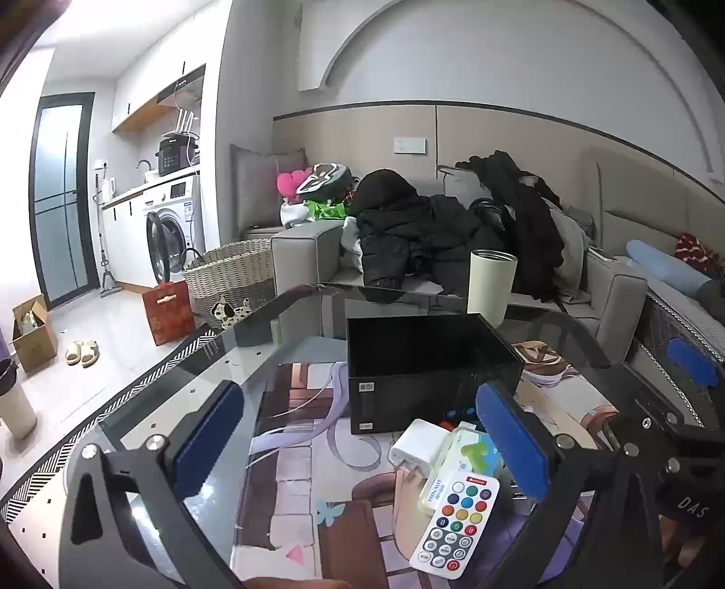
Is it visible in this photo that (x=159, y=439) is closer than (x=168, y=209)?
Yes

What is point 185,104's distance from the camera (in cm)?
137.3

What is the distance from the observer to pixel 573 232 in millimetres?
799

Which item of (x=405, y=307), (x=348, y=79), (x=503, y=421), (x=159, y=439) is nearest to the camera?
(x=159, y=439)

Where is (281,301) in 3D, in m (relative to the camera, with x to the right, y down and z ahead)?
(-0.176, 0.000, 0.602)

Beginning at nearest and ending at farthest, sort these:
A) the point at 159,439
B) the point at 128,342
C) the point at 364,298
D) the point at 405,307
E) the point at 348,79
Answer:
the point at 159,439 → the point at 405,307 → the point at 364,298 → the point at 128,342 → the point at 348,79

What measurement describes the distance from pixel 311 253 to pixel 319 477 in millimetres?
759

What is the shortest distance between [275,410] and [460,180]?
114.6 centimetres

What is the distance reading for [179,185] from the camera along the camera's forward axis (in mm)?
1224

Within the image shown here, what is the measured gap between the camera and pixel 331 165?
4.571 feet

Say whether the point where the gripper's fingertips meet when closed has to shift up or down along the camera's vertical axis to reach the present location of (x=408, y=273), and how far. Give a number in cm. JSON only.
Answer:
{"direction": "up", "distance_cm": 13.2}

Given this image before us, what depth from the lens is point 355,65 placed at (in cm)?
124.7

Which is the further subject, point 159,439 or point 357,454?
point 357,454

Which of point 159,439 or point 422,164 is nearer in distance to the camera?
point 159,439

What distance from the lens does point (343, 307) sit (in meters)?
0.60

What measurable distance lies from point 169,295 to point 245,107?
1.13 m

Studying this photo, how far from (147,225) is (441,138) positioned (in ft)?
5.93

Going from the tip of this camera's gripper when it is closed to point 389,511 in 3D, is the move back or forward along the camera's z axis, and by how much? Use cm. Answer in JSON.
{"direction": "forward", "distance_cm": 4.3}

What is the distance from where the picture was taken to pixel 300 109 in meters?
1.44

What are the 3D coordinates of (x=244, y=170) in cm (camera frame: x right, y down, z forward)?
(-60.7, -69.0, 125.8)

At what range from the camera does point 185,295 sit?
1227 millimetres

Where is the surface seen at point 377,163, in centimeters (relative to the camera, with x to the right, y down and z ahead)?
(9.4, -77.3, 142.3)

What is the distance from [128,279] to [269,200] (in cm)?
173.8

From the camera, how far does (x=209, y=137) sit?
1101mm

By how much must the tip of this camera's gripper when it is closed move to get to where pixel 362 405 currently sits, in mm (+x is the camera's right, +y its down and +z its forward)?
(2, 59, 109)

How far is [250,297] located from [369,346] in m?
0.95

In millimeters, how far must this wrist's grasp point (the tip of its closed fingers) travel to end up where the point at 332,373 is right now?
233
